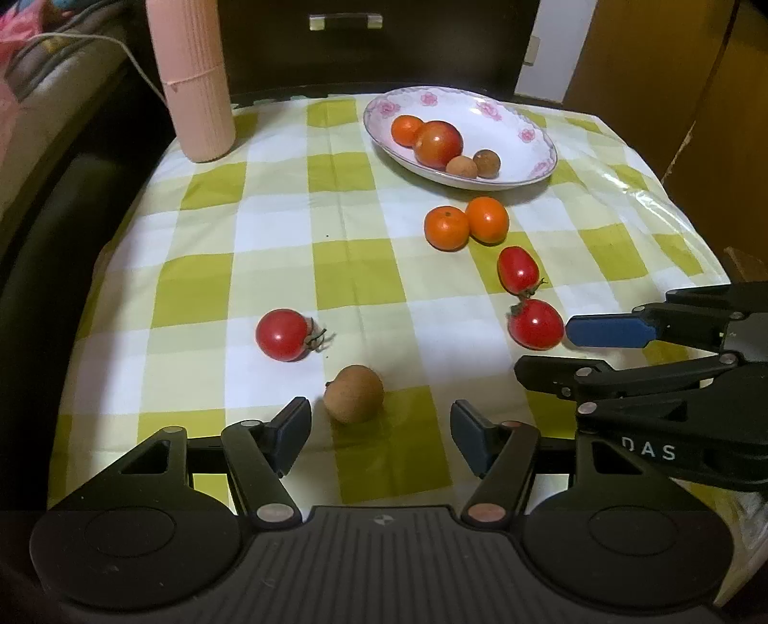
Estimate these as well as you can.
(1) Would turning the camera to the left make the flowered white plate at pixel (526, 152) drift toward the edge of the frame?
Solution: yes
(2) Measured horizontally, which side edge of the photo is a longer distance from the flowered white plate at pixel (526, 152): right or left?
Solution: left
